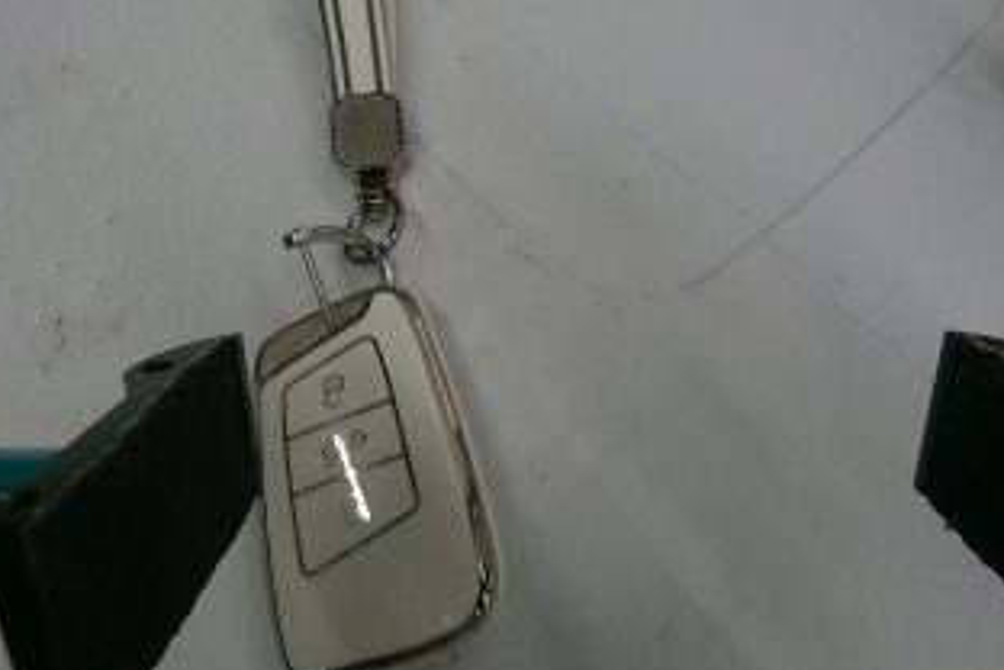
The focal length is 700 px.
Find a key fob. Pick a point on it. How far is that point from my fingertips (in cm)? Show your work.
Where the fingertips would meet: pixel (566, 371), depth ≈ 11.2 cm
Key fob: pixel (381, 542), depth ≈ 11.6 cm
Forward = object depth - fingertip depth = 11.6 - 11.2 = 0.4 cm
Right of the fingertips ≈ -3.0 cm
Down from the fingertips ≈ 2.9 cm
Distance = sqrt(forward^2 + right^2 + down^2) = sqrt(0.4^2 + (-3.0)^2 + 2.9^2) = 4.2 cm
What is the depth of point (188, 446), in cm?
7.8
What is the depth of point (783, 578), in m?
0.126
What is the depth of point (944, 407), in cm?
9.1
